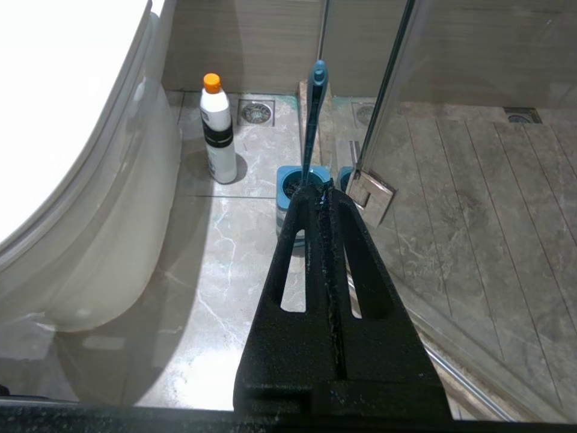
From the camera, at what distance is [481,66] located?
337 millimetres

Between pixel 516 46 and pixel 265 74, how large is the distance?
776mm

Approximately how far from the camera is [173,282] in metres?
0.75

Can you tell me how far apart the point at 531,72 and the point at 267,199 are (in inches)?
24.38

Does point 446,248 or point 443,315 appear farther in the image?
point 443,315

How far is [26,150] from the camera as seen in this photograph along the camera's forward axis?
381mm

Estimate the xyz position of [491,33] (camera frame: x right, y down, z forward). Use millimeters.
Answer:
(166, -149, 316)

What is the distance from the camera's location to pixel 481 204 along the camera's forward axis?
430mm

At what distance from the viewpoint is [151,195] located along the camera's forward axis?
0.76 meters

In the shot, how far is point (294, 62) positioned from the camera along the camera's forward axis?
982 millimetres

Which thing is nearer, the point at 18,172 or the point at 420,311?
the point at 18,172

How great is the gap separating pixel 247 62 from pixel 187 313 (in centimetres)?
63.5

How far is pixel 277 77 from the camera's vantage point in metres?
1.01

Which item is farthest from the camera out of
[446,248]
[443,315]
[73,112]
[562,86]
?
[443,315]

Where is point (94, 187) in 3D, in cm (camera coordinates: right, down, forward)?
(-21.6, -3.2, 42.1)

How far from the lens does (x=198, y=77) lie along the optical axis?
100.6 cm

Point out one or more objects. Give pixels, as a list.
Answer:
- toilet bowl (94, 252)

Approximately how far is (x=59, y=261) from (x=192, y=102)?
687mm
